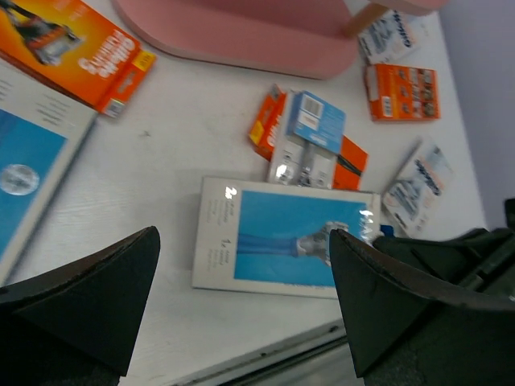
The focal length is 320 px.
From the hand's current position, the orange pack located at column 61, row 42 is to the left.
